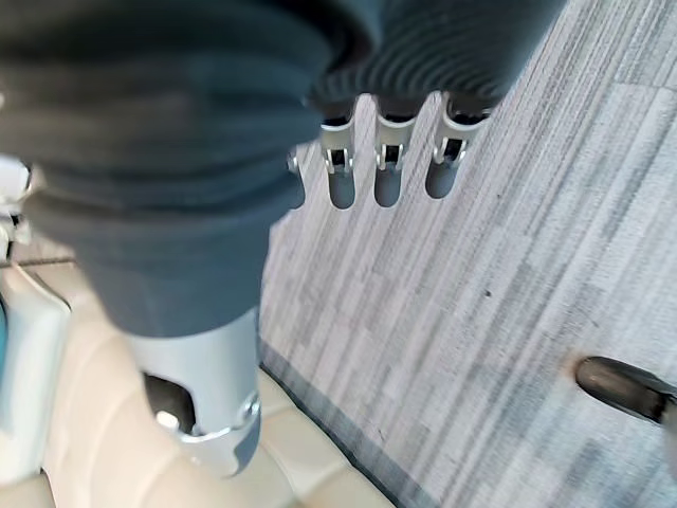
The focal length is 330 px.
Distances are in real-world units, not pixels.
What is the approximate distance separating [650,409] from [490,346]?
211mm

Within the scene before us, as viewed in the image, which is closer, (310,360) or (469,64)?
(469,64)

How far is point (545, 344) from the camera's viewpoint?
535mm

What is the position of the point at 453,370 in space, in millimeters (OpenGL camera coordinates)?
(237, -185, -621)

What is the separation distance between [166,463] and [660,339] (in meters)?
0.787

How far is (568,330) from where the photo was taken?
1.696 ft

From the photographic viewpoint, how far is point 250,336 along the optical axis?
2.82 inches

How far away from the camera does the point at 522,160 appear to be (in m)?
0.564

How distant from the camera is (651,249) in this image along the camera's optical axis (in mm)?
461

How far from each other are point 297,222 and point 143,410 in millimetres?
554

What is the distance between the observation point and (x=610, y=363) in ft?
1.581

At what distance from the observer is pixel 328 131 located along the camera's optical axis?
0.441 feet

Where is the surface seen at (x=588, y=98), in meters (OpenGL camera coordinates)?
(0.402, 0.264, -0.510)

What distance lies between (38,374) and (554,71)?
1.358 metres

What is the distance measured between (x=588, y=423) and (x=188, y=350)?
634mm

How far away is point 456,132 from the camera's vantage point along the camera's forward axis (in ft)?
0.461

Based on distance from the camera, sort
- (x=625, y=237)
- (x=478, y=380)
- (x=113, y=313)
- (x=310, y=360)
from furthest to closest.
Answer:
1. (x=310, y=360)
2. (x=478, y=380)
3. (x=625, y=237)
4. (x=113, y=313)

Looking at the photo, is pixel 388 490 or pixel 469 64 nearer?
pixel 469 64

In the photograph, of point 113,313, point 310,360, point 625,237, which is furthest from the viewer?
point 310,360

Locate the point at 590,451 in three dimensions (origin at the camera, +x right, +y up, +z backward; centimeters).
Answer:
(39.0, -26.5, -49.1)

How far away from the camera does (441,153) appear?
15.8cm

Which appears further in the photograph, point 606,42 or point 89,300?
point 89,300

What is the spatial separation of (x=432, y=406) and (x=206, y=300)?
0.674m
